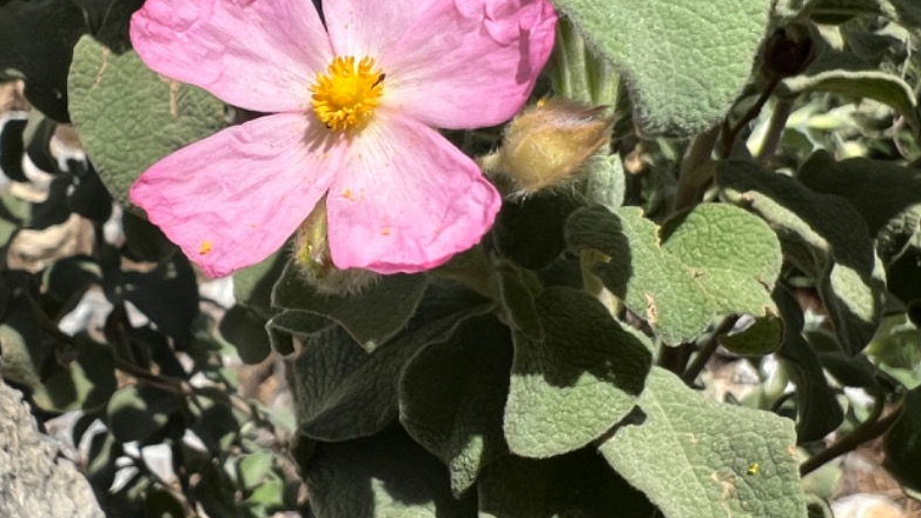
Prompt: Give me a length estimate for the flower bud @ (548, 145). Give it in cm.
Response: 1.6 centimeters.

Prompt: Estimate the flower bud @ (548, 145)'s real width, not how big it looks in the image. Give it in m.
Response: 0.010 meters.

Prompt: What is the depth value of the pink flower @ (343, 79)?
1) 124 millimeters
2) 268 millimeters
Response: 2

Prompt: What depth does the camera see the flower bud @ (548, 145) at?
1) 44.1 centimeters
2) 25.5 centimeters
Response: 2

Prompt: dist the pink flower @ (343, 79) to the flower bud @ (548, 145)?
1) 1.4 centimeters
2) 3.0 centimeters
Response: 2

